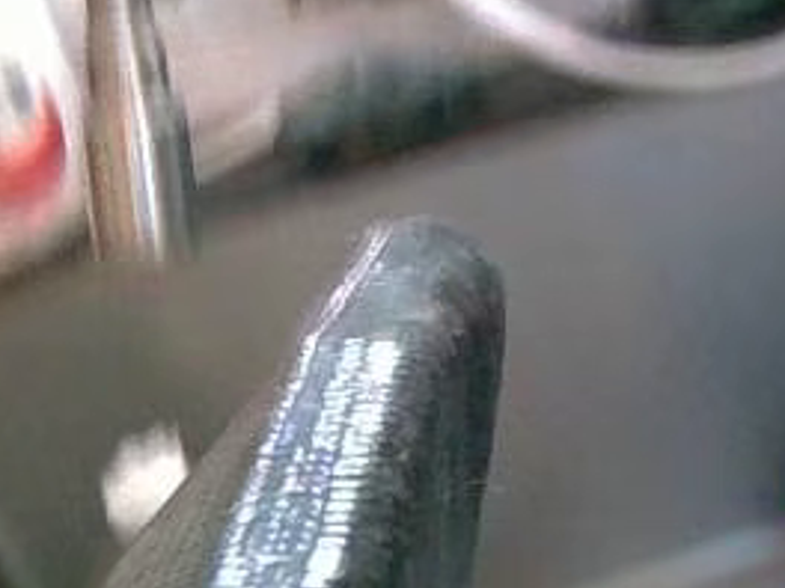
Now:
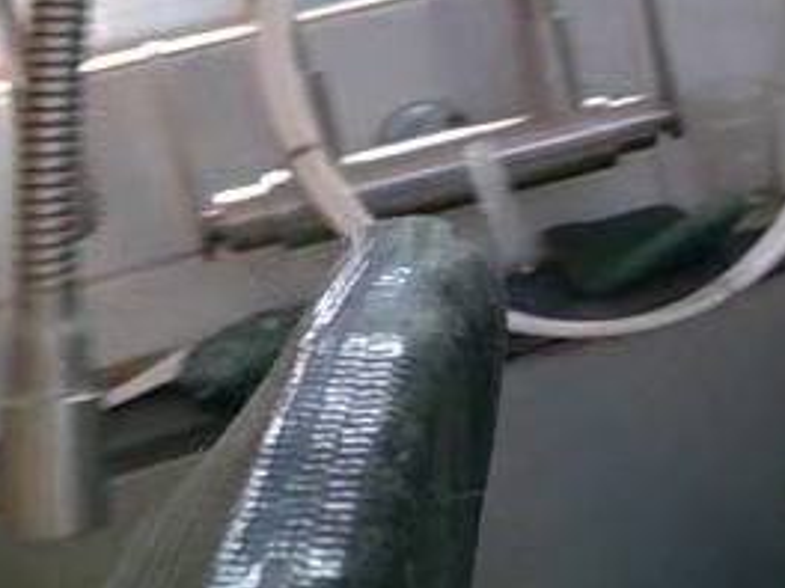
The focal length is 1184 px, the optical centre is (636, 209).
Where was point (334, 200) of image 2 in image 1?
out of view
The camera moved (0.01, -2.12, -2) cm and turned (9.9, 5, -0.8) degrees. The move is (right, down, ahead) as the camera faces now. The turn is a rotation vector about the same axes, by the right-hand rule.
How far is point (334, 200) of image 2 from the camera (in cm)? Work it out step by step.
Same point in image 1: out of view, so can't triangulate
Depth by eye ≈ 42.4 cm
